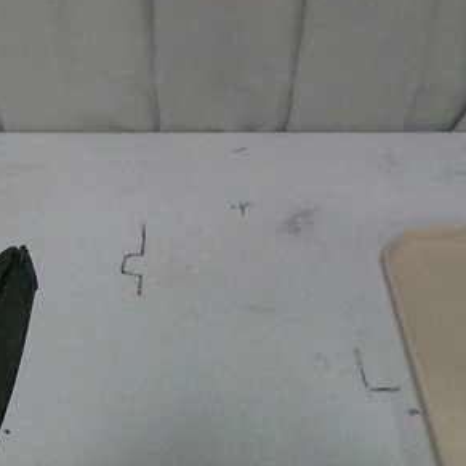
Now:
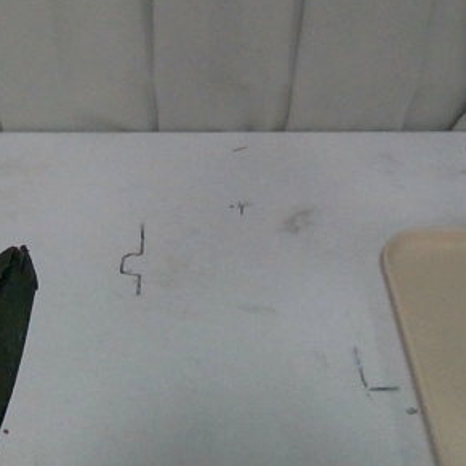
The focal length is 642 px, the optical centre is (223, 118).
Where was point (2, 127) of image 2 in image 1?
[3, 127]
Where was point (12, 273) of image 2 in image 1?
on the gripper
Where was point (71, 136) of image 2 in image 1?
[72, 137]
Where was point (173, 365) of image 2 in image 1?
[174, 365]
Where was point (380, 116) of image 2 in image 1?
[381, 117]
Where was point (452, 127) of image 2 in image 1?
[453, 128]
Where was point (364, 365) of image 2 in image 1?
[365, 366]
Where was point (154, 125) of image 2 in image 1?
[155, 126]
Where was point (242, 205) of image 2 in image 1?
[243, 206]
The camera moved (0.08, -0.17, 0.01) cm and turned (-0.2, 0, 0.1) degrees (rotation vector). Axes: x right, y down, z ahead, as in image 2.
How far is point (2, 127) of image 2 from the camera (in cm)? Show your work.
In image 1: (3, 127)
Lens distortion: small
Corrected for the turn = (3, 127) rotated by (0.2, 0, -0.1) degrees = (3, 125)
Shift in y = 125 - 127 = -2 px, too small to triangulate
Depth: about 57.9 cm
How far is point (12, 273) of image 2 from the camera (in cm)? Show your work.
In image 1: it moves with the camera, so can't triangulate
Depth: about 9.2 cm
